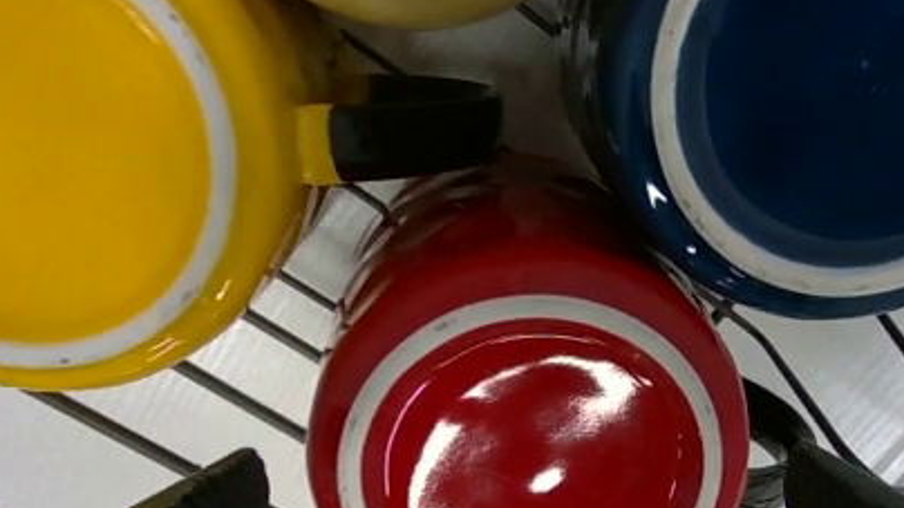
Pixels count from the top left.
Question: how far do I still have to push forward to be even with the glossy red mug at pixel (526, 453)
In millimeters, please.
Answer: Roughly 5 mm ahead of the tips.

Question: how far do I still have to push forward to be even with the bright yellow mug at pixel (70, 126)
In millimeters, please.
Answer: Roughly 30 mm ahead of the tips.

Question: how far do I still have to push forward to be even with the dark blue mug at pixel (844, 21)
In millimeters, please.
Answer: Roughly 43 mm ahead of the tips.

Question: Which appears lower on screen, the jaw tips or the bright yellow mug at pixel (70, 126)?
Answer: The jaw tips are lower in the photo.

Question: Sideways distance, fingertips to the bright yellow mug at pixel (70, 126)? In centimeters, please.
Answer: Maybe 6.7 cm to the left.

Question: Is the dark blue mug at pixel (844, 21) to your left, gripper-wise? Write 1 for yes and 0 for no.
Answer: 0

